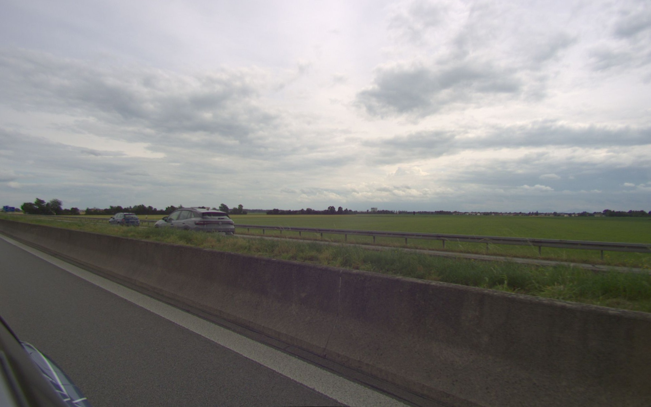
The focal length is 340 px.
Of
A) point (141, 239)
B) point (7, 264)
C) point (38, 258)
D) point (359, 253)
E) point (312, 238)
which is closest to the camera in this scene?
point (312, 238)

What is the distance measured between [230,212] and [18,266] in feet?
18.9

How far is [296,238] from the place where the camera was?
585 centimetres

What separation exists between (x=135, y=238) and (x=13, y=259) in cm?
548

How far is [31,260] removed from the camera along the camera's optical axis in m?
10.0

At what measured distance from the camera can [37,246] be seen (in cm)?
1340

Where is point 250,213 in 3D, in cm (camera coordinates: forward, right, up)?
(1103, -230, -35)

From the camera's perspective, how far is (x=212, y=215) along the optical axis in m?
12.4

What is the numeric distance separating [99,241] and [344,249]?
9.51 meters

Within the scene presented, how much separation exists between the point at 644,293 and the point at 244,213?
990 cm

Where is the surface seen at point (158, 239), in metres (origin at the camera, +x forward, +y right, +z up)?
(7.53, -3.62, -0.80)

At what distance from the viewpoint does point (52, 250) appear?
38.1 feet

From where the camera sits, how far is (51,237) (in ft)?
41.5

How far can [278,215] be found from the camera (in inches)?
459

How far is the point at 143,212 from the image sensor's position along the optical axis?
2870 centimetres

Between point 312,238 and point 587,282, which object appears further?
point 312,238

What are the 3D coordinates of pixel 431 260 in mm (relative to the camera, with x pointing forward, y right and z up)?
(11647, 3808, -1951)

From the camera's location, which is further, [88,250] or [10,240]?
[10,240]

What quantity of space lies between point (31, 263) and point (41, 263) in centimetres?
34

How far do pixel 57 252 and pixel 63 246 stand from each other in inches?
9.8

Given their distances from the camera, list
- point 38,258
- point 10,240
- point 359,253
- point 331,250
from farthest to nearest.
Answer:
point 10,240, point 331,250, point 359,253, point 38,258

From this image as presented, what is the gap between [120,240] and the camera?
25.7ft
